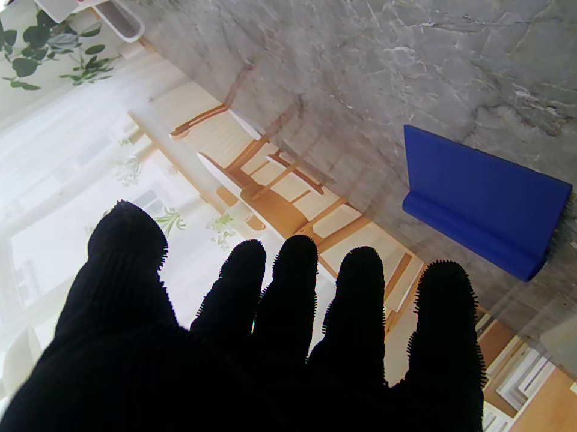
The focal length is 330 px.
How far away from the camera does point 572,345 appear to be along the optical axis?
0.831 feet

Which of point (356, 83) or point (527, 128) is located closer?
point (527, 128)

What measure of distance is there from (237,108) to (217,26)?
0.268 meters

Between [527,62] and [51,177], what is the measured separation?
848 mm

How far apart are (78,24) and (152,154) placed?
539 millimetres

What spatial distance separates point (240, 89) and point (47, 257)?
47.8 centimetres

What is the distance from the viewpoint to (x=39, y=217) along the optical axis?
656 millimetres

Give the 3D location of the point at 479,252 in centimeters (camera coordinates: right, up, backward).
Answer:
(15.2, -2.9, -27.1)

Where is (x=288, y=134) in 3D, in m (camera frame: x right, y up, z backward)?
(-0.002, 0.130, -0.530)

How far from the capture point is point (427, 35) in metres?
0.181

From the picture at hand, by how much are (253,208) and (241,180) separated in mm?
78

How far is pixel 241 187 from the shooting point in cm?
62.6

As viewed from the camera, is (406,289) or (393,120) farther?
(406,289)

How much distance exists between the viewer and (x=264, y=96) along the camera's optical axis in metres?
0.471

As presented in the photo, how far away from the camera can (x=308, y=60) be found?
298mm

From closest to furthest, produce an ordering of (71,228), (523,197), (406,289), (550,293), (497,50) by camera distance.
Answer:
(497,50) → (523,197) → (550,293) → (406,289) → (71,228)

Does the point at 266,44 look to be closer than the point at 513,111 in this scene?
No

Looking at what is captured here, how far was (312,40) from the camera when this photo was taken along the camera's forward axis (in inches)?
10.52

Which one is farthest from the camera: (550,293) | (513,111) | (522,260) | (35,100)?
(35,100)

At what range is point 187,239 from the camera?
1.872ft

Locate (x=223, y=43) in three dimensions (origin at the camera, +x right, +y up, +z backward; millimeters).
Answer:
(-86, 227, -429)

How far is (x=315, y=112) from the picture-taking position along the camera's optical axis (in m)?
0.377

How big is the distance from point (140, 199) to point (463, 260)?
1.879 ft
